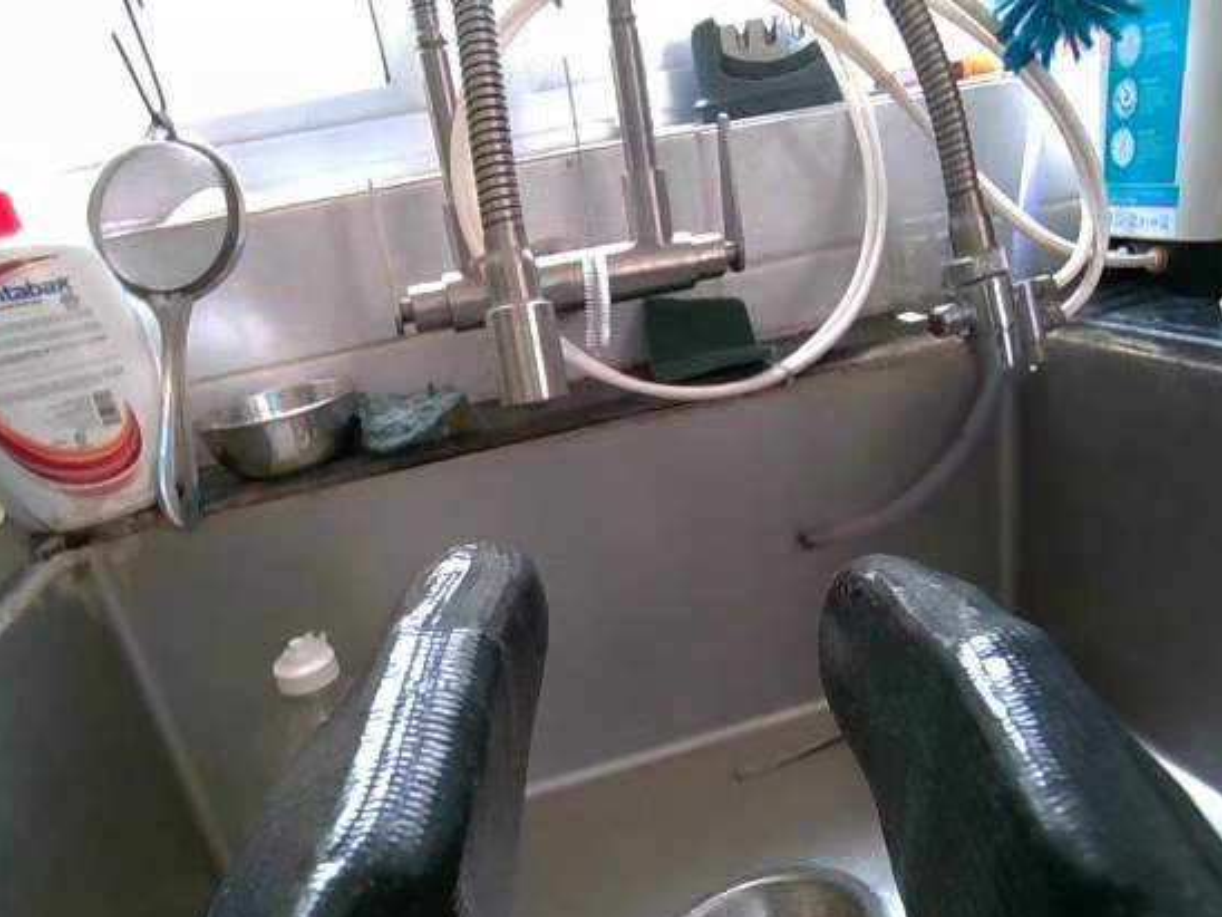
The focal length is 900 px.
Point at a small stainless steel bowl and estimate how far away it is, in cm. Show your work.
Position in the image: (275, 433)
Edges: (211, 448), (356, 412)
Size in pixels = sqrt((356 - 211)^2 + (448 - 412)^2) = 149 px
Real size ≈ 7.4 cm
Depth = focal length * real size / size in pixels = 900 * 7.4 / 149 = 44.7 cm
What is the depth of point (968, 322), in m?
0.39
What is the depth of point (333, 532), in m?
0.48
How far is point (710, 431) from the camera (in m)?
0.51
